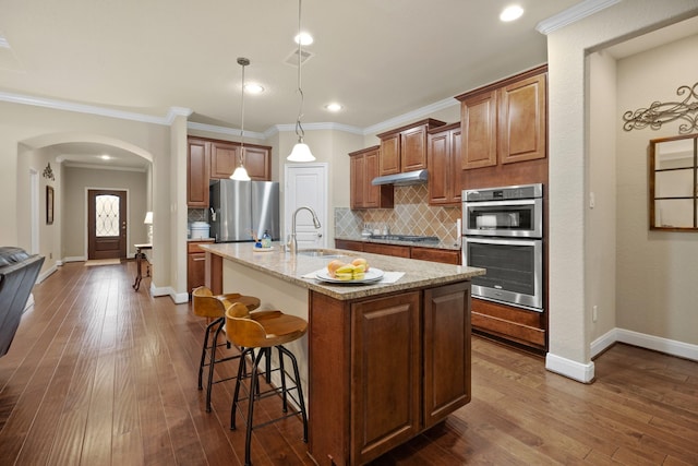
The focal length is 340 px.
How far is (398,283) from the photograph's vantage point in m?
1.55

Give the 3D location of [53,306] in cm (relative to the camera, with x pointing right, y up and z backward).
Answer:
(-395, -98, -454)

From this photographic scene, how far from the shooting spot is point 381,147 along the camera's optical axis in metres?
4.80

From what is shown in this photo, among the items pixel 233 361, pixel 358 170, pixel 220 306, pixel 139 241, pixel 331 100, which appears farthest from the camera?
pixel 139 241

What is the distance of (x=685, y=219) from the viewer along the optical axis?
2.83 m

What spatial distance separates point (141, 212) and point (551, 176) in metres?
10.8

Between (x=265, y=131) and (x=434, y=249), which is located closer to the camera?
(x=434, y=249)

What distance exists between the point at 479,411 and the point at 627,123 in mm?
2925

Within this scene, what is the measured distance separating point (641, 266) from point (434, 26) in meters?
2.79

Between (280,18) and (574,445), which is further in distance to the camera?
(280,18)

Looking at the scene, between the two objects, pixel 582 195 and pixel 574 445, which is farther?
pixel 582 195

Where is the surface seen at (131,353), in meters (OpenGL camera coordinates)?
(-1.92, -1.06, -2.99)

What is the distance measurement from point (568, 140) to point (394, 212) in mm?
2808

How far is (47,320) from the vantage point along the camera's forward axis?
3912mm

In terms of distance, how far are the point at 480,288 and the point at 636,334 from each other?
56.0 inches

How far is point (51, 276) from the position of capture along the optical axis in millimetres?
6871

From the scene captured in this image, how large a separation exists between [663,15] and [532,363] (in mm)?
2526

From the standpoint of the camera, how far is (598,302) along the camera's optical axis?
291 cm

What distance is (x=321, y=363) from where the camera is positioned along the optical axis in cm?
156

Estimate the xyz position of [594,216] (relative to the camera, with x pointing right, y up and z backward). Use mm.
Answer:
(2023, 135, -2789)

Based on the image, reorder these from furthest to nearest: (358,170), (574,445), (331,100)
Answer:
(358,170) → (331,100) → (574,445)

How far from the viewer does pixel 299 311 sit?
2062mm

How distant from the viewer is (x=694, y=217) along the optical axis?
2785 mm
